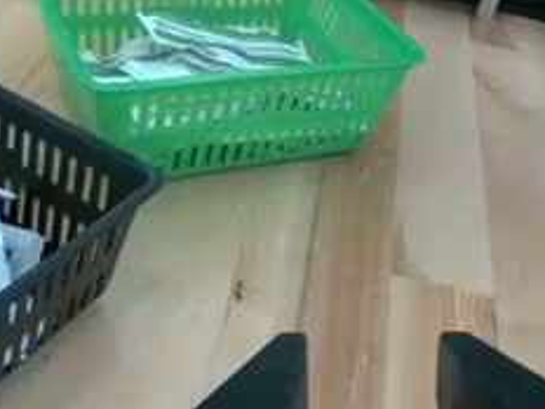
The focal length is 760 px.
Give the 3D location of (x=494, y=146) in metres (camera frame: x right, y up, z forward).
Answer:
(0.120, 0.031, 0.406)

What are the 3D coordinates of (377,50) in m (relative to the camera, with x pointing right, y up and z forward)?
(0.050, 0.073, 0.365)

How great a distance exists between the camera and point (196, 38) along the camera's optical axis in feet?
1.192

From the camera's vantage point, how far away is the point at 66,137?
26.4cm

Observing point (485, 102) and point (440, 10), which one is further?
point (440, 10)

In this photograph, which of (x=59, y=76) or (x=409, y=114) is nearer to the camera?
(x=59, y=76)

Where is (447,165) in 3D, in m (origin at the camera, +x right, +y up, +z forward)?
(0.089, 0.020, 0.384)

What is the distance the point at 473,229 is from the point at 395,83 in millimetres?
76

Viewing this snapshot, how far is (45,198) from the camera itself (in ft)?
0.915

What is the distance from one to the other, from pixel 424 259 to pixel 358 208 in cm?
4.0

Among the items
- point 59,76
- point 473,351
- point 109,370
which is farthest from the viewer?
point 59,76

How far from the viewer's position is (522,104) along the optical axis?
1.465 feet

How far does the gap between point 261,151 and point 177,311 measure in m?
0.098

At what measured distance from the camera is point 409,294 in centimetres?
30.7

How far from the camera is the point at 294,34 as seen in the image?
0.421 meters

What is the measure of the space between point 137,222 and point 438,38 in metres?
0.270

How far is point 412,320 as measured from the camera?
0.295 metres

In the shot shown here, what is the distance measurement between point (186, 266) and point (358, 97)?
0.371ft

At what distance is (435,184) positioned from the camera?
1.213ft

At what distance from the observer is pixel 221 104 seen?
31.6 cm

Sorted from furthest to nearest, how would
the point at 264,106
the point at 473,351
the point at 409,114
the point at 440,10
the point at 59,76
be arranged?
1. the point at 440,10
2. the point at 409,114
3. the point at 59,76
4. the point at 264,106
5. the point at 473,351

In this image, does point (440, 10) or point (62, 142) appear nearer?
point (62, 142)
